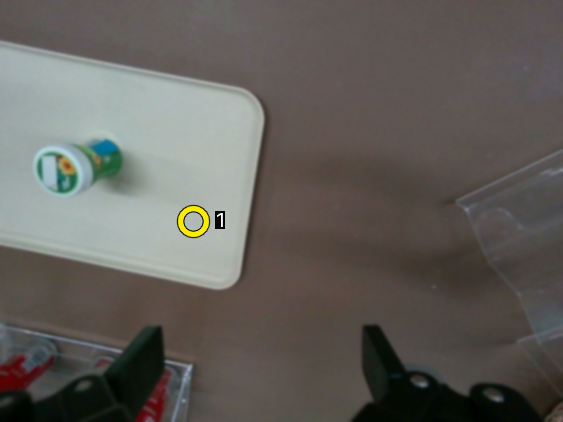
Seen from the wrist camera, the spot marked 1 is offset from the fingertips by 11.4 centimetres to the left.
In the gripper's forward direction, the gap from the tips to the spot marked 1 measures 29.7 centimetres.
